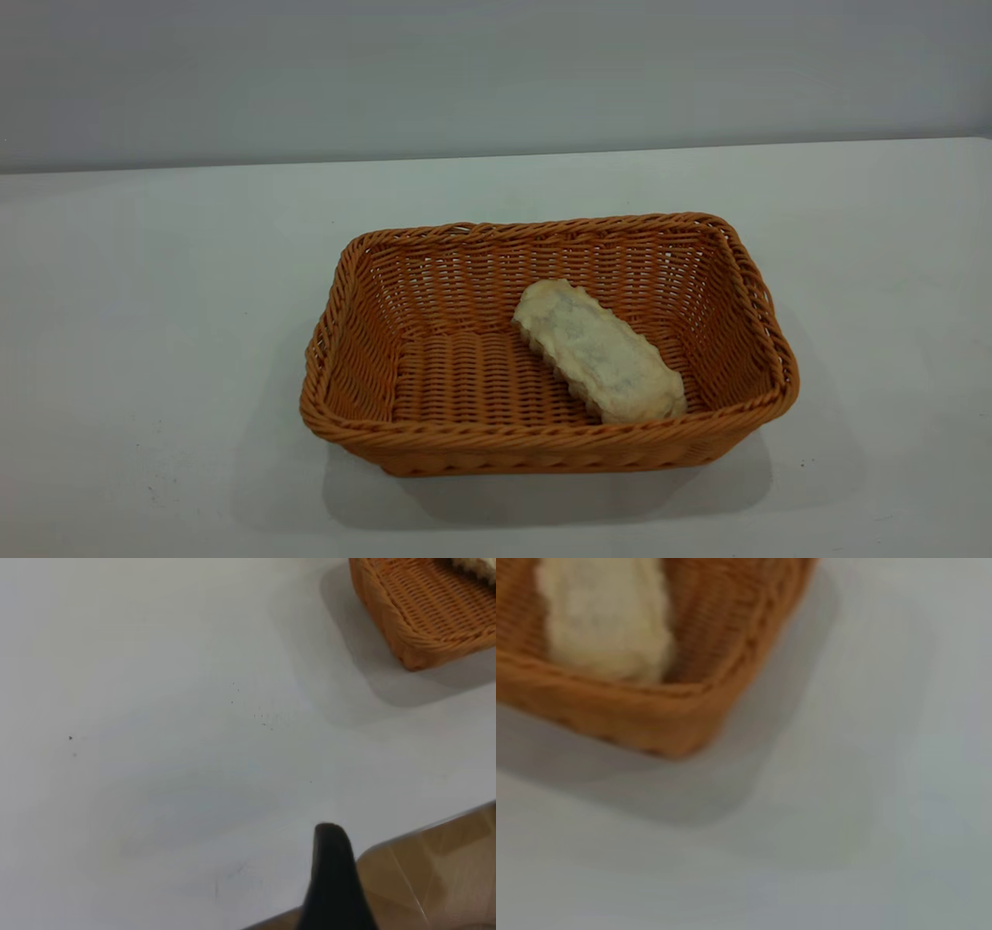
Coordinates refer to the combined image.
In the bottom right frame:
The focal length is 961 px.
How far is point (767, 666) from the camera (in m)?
0.527
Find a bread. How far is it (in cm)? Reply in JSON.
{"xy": [601, 569], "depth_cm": 47.8}
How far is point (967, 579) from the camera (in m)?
0.575
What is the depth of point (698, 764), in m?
0.490
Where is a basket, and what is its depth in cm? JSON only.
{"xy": [747, 636], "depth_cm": 41.6}
